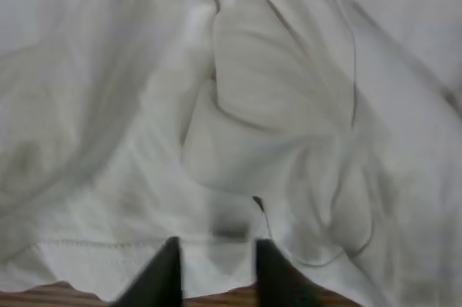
To line up on the rumpled hem @ (110,254), the camera view shows the gripper should go down.
The arm's lateral step to align the jaws with the rumpled hem @ (110,254) is 4.9 cm to the left.
The forward offset of the rumpled hem @ (110,254) from the gripper's fingertips along the tool axis is 3.0 cm.
